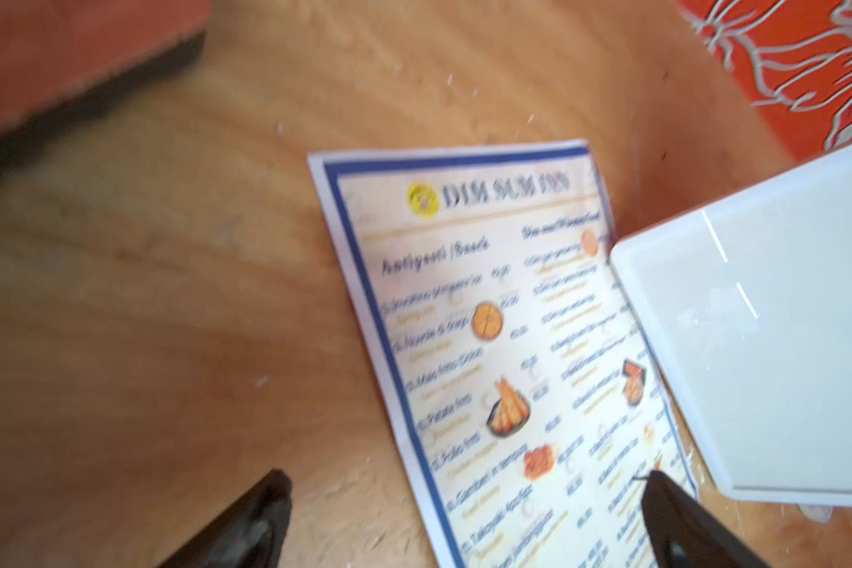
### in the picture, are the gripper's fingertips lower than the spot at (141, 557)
no

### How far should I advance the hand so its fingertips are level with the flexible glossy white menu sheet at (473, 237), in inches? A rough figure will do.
roughly 5 in

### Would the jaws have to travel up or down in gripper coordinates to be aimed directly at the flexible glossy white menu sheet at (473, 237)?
up

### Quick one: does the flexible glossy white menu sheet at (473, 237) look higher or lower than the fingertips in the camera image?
higher

